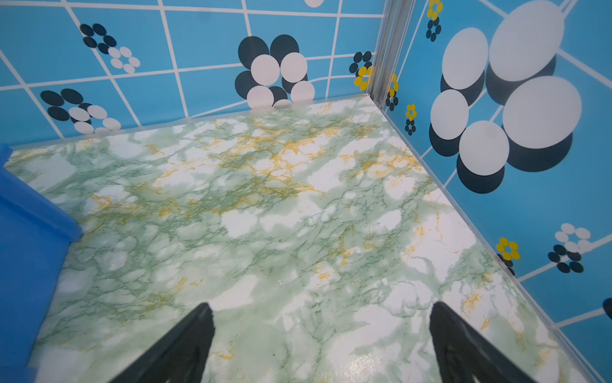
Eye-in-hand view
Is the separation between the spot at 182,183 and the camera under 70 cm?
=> yep
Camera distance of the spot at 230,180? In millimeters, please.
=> Close to 348 mm.
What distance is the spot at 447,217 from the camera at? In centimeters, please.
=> About 32.8 cm.
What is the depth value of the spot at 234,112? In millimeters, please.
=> About 484 mm.
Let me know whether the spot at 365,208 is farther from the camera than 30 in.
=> nope
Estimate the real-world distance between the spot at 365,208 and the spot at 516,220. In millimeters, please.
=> approx 216 mm
